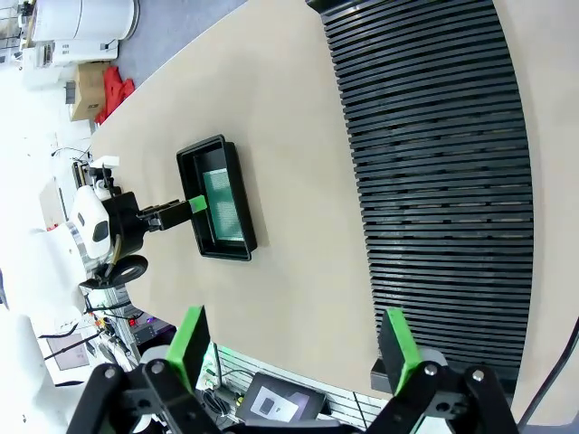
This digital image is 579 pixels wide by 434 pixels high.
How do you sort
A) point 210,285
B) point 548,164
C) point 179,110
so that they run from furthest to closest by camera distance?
point 210,285 > point 179,110 > point 548,164

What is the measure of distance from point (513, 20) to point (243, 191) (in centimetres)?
41.0

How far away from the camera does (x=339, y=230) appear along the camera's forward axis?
39.2cm

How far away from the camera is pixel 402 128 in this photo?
11.30 inches

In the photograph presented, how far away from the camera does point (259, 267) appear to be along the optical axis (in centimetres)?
51.0

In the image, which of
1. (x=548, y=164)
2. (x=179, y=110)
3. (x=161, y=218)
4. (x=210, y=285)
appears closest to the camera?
(x=548, y=164)

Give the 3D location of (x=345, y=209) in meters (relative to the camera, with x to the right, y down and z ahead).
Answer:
(0.066, -0.020, 0.379)

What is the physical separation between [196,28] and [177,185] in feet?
5.162

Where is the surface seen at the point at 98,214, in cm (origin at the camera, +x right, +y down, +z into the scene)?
(-23.6, -1.4, 35.3)

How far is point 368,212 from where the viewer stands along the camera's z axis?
13.26 inches

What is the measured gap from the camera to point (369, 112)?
0.995ft

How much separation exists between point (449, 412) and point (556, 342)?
281mm

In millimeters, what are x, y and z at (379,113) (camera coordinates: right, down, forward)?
(89, -111, 297)

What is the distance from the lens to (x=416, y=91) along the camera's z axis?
0.266 meters

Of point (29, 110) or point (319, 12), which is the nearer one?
point (319, 12)

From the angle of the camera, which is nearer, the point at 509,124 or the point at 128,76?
the point at 509,124

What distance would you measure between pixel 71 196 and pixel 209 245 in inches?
128.26

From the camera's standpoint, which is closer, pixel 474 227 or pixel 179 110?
pixel 474 227

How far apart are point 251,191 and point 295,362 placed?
0.972 ft

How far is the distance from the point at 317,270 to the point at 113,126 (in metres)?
0.690

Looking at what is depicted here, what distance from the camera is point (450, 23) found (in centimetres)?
22.2

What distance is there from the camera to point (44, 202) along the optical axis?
194.5cm

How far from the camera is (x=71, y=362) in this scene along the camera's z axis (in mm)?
2432
